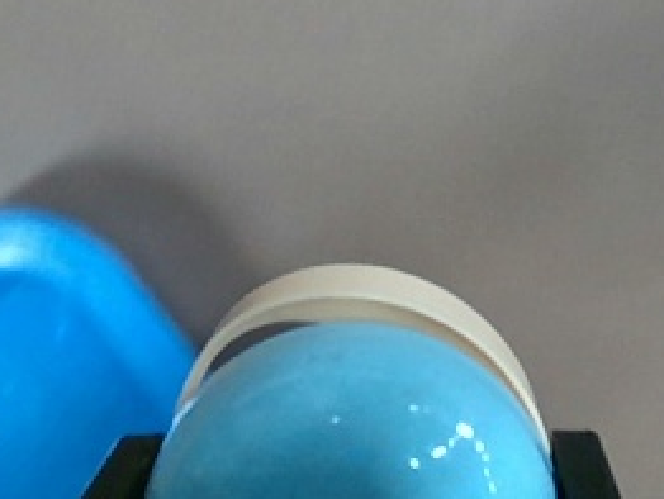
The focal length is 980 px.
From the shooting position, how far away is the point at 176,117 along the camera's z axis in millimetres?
268

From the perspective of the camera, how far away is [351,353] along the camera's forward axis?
13.4 cm

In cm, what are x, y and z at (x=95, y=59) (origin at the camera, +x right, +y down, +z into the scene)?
(-6.3, -5.1, 26.6)

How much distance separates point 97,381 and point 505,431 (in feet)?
0.58

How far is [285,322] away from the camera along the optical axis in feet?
0.50

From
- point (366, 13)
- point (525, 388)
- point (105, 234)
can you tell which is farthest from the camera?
point (105, 234)

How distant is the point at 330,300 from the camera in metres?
0.15

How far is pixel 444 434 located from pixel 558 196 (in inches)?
5.93

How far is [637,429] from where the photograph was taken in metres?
0.28

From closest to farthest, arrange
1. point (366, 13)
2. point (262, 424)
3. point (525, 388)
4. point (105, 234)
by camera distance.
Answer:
point (262, 424) < point (525, 388) < point (366, 13) < point (105, 234)

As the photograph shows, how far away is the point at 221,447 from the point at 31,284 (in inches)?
5.40

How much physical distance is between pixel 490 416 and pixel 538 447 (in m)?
0.01

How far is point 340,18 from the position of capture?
25.7 cm

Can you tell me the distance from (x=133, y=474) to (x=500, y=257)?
14.6cm

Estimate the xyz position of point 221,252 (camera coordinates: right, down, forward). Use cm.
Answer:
(-3.0, 0.0, 27.7)

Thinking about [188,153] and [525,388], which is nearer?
[525,388]

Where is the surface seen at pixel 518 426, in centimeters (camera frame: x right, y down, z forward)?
(2.5, 2.4, 13.5)

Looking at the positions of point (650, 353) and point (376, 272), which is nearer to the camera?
point (376, 272)

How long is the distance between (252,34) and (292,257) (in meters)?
0.06

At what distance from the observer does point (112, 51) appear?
0.27 meters

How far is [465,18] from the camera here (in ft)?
0.84

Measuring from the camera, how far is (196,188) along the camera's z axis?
27.3cm

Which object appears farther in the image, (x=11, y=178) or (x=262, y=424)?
(x=11, y=178)
